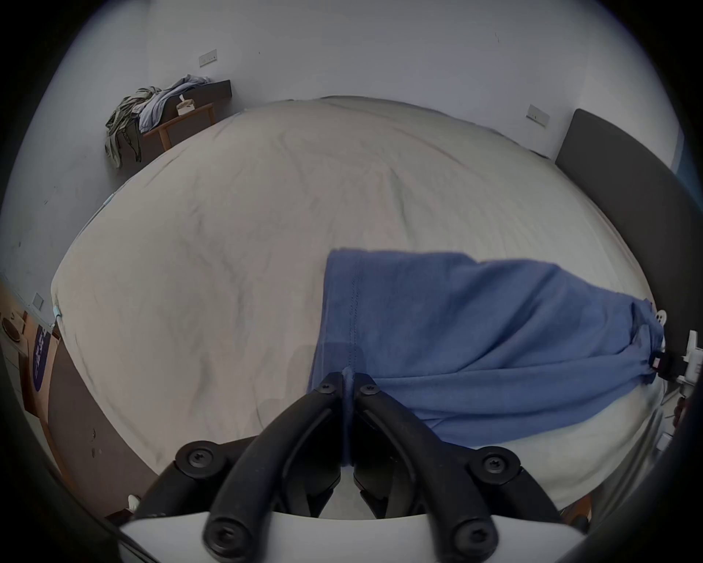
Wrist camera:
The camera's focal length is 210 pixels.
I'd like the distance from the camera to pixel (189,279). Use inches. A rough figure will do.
Estimated at 6 inches.
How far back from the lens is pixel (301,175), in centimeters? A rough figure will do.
Looks like 27 centimeters.
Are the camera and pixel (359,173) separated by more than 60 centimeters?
No
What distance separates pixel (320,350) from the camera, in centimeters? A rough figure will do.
13 centimeters or so.
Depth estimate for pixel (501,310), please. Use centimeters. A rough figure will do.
I'd estimate 15 centimeters.
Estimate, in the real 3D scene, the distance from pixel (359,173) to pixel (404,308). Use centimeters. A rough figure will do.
Straight line: 22 centimeters.
